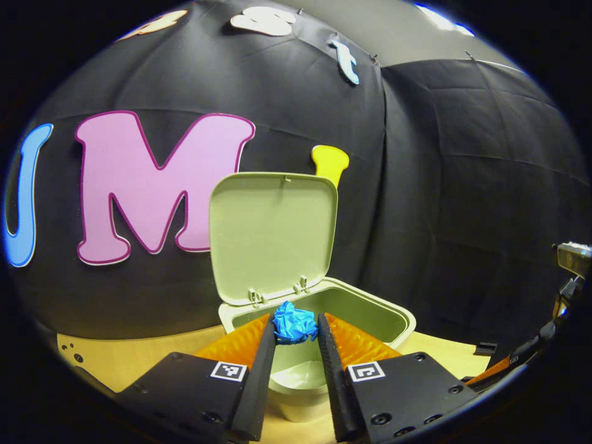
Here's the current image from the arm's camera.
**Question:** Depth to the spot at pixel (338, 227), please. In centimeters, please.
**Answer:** 64.4

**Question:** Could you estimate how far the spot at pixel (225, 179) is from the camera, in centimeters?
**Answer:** 22.2

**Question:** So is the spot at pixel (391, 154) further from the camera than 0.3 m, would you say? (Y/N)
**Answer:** Y

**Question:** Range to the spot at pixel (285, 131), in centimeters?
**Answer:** 43.7

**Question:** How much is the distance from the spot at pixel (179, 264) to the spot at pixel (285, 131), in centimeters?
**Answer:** 41.6

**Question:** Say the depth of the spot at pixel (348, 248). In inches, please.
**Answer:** 28.0

